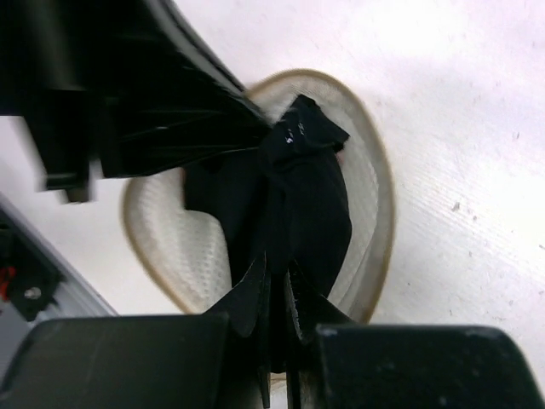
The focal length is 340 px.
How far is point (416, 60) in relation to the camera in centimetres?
26.4

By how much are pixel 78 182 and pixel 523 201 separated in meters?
0.27

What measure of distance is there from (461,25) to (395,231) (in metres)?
0.17

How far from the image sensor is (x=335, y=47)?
288 millimetres

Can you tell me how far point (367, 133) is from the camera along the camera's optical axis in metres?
0.27

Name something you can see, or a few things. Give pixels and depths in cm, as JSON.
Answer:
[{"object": "black bra", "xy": [311, 192], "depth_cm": 14.6}]

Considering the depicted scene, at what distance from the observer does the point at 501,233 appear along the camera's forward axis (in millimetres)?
238

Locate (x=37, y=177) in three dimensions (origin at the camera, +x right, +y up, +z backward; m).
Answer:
(-0.295, 0.039, -0.403)

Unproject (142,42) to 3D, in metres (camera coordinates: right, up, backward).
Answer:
(-0.044, 0.054, -0.108)

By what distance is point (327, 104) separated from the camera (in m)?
0.28

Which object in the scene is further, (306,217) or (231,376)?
(306,217)

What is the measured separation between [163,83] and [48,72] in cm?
4.1

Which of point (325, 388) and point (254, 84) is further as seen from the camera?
point (254, 84)

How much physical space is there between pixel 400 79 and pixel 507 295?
0.18 m

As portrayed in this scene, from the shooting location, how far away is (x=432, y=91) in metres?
0.26

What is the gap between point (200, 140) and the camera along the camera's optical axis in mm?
159

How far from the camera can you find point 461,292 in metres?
0.24

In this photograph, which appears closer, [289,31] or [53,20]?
[53,20]
